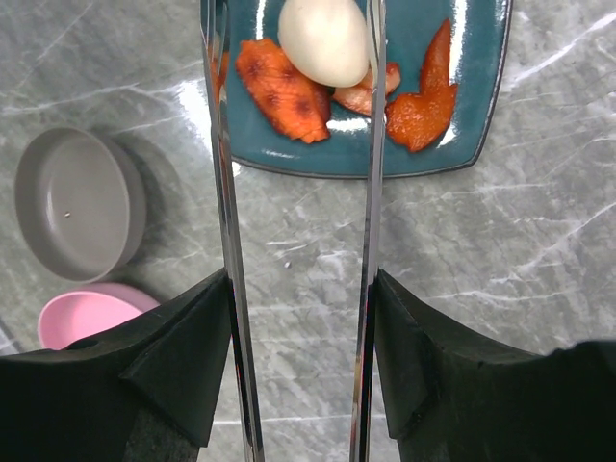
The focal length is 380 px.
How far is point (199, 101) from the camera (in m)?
0.270
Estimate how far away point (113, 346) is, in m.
0.073
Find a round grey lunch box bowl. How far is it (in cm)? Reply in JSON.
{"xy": [80, 194], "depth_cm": 28.9}
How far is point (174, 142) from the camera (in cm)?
27.9
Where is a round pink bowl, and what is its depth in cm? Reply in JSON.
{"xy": [80, 313], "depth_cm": 30.5}
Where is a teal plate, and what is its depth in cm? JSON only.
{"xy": [479, 23], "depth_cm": 22.7}
